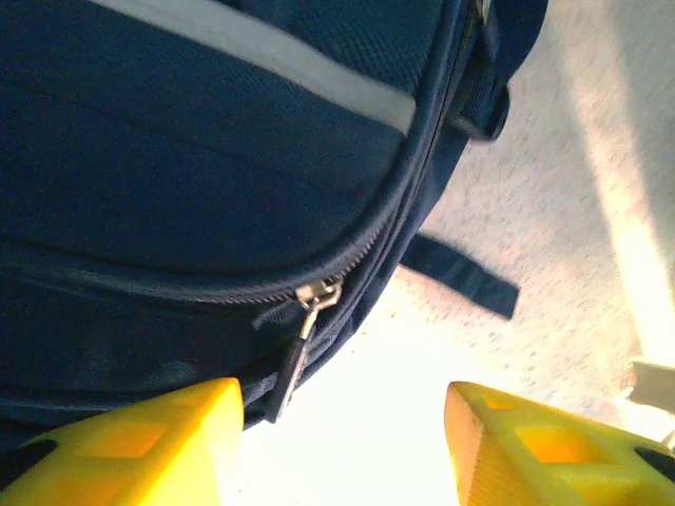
[INFO] lens-to-bag at (190, 158) distance: 92 mm.
[INFO] lens-to-point (331, 385) distance: 219 mm.
[INFO] lens-to-point (6, 319) distance: 92 mm.
[INFO] lens-to-point (331, 140) distance: 100 mm.
